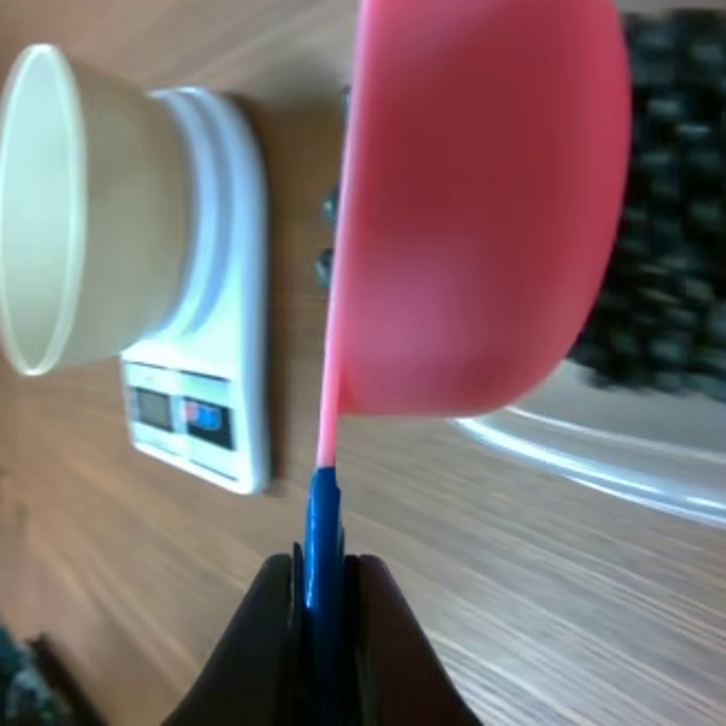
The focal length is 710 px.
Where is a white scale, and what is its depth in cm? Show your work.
Position in the image: (191, 367)
Edge pixels: (192, 88), (195, 474)
Size in pixels = √((195 − 192)² + (474 − 88)²) = 386 px
Physical size ≈ 21.3 cm
Distance from the camera = focal length × physical size ÷ size in pixels = 710 × 21.3 ÷ 386 = 39.2 cm
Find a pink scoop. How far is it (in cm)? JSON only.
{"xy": [490, 101], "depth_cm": 9.1}
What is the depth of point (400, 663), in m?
0.064
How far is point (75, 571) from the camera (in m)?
0.645
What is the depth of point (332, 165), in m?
0.331
